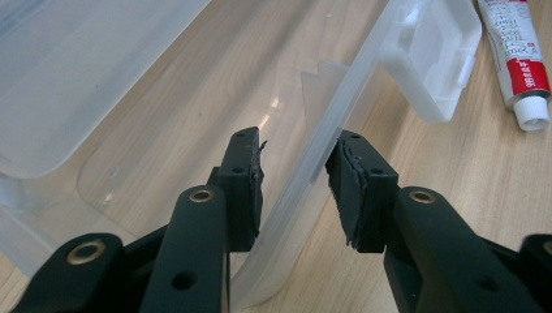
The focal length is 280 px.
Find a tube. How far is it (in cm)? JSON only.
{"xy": [507, 14], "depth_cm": 20.8}
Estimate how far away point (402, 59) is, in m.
0.114
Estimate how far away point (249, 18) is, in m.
0.263
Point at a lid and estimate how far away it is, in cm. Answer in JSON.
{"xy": [530, 107], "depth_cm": 16.8}
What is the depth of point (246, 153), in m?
0.093
